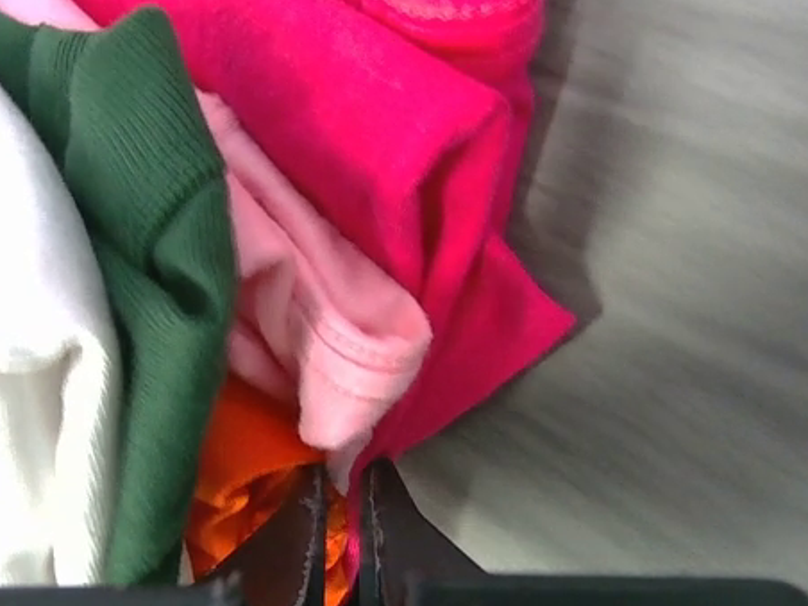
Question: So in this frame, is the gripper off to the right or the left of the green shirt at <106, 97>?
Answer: right

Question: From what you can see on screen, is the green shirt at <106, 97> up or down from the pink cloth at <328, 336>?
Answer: up

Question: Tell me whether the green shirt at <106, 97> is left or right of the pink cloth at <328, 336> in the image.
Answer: left

